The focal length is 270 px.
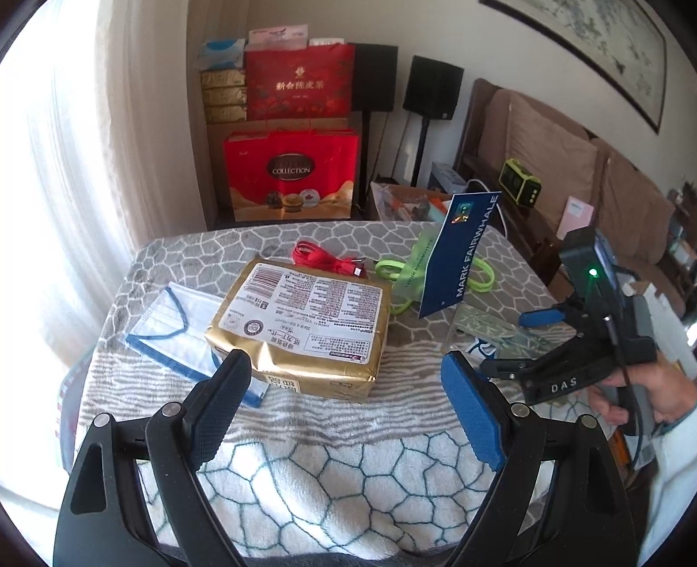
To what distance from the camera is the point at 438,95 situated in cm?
72.1

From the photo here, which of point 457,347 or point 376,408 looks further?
point 457,347

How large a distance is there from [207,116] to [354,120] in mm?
483

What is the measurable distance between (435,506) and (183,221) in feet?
2.10

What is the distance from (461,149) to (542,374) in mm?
1081

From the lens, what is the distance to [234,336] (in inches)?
7.42

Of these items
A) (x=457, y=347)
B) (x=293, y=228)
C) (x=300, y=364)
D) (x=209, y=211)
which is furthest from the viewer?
(x=209, y=211)

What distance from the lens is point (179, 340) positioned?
0.23 metres

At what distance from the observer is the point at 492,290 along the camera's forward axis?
12.65 inches

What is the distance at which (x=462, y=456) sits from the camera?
172 millimetres

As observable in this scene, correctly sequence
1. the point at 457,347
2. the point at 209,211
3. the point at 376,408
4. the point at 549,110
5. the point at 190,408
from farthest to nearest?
the point at 549,110 > the point at 209,211 > the point at 457,347 > the point at 376,408 > the point at 190,408

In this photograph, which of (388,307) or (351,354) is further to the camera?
(388,307)

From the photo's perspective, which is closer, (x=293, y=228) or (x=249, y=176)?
(x=293, y=228)

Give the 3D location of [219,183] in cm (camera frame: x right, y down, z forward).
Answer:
(-37.0, -28.8, 68.7)

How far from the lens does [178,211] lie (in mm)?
489

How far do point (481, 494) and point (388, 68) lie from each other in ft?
2.97

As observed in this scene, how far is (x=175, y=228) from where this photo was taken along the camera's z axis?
0.50 m

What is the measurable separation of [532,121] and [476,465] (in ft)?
3.58

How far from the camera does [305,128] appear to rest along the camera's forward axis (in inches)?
23.94

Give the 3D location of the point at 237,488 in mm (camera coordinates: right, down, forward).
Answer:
(-78, 146, 142)

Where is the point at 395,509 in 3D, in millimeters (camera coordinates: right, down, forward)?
(34, 160, 142)

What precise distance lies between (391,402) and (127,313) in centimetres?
30.0

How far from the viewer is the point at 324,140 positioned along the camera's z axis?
0.58 meters
